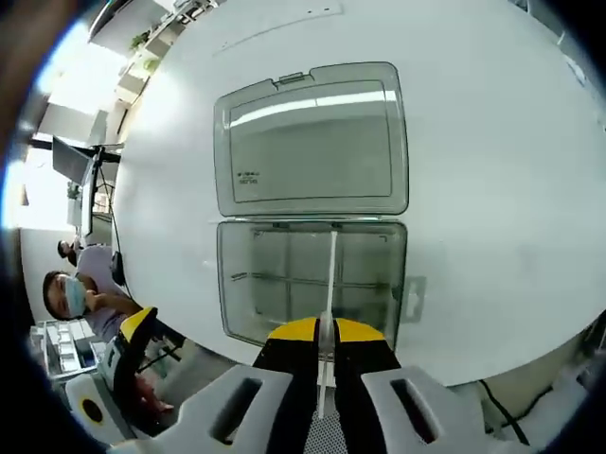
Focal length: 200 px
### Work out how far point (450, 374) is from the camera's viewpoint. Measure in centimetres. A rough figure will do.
15

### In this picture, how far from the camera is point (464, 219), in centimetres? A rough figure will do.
15

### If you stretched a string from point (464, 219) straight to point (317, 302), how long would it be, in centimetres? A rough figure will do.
17

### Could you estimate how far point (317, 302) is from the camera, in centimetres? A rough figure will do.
19

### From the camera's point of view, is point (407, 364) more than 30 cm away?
no

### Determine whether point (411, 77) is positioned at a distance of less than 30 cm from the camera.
yes

